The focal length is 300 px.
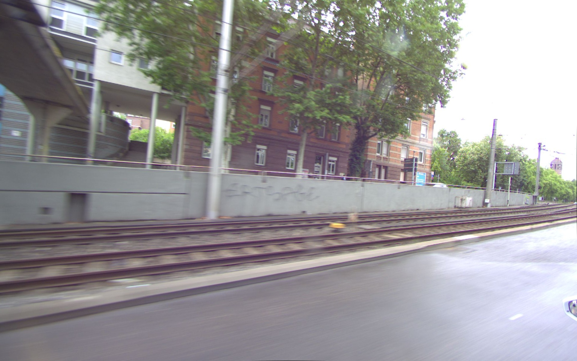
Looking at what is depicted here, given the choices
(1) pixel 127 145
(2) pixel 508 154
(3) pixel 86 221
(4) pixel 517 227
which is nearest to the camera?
(3) pixel 86 221

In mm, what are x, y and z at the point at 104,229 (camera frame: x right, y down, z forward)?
(-5480, 1324, 8719)

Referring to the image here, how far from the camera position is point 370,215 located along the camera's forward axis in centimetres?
1489

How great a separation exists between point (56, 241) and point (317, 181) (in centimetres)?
1092

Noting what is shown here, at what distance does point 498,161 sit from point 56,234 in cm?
7639

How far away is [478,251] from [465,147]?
63938 millimetres

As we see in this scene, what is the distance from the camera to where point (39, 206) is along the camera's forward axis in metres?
9.38

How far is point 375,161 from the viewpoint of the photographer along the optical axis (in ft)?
121

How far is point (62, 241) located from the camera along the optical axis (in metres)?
7.04

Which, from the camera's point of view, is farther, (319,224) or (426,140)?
(426,140)

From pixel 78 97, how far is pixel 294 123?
610 inches

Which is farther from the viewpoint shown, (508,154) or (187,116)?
(508,154)

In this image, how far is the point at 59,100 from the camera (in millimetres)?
18888

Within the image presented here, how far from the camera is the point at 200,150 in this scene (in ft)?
89.5

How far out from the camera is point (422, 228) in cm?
1139

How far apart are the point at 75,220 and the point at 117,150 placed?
20242 millimetres

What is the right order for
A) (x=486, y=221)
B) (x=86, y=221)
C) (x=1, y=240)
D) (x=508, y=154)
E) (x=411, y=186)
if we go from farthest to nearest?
(x=508, y=154)
(x=411, y=186)
(x=486, y=221)
(x=86, y=221)
(x=1, y=240)

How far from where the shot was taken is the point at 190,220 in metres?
10.8

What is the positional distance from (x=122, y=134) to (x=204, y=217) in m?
22.0

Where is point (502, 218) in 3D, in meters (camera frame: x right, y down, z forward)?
(11.29, 1.83, 15.74)

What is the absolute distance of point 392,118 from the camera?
26.1m

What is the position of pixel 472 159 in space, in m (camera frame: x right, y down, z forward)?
(37.69, -4.61, 61.18)

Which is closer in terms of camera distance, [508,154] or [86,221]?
[86,221]
